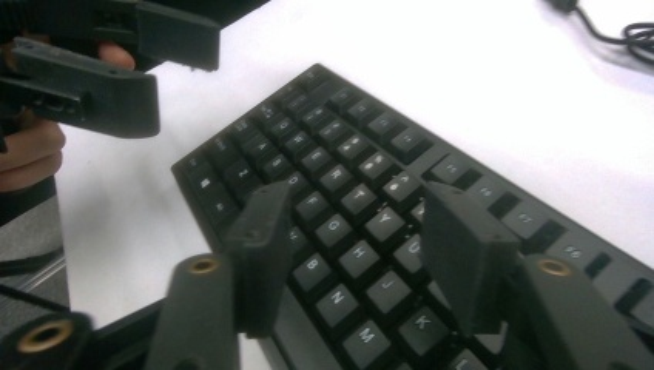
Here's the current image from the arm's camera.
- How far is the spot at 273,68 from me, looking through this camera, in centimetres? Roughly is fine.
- 29 cm, roughly.
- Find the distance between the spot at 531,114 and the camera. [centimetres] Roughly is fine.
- 19 cm.
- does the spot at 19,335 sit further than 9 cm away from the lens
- No.
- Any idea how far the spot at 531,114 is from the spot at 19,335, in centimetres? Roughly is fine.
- Looks like 23 cm.
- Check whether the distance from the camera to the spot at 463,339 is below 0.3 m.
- Yes.
